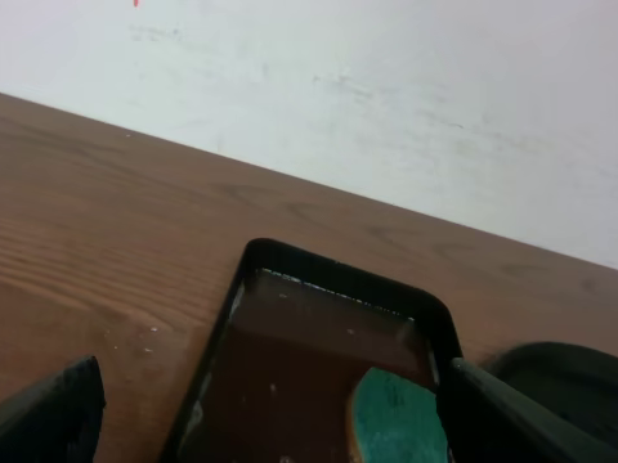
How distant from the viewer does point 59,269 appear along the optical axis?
1.015ft

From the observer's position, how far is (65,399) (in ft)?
0.25

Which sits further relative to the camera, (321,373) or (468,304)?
(468,304)

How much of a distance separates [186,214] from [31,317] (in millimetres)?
192

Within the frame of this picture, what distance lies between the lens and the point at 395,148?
58.6cm

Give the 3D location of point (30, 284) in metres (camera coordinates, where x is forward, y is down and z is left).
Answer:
(0.288, 0.039, 0.205)

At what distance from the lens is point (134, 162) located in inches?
19.03

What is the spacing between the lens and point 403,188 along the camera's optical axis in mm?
620

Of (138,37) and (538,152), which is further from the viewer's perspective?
(538,152)

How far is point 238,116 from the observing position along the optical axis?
0.55 metres

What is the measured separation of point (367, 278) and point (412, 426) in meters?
0.14

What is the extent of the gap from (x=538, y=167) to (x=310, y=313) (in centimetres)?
44.3

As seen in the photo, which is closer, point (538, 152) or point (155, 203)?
point (155, 203)

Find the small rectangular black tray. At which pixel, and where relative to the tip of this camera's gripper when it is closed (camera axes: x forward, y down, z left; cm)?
(321, 347), offset (23.4, 5.7, -1.8)

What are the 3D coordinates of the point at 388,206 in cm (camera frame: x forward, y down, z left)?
(62.2, -3.6, -11.3)

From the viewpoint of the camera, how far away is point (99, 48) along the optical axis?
1.610 feet

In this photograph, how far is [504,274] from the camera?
0.56 metres

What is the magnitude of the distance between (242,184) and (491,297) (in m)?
0.32
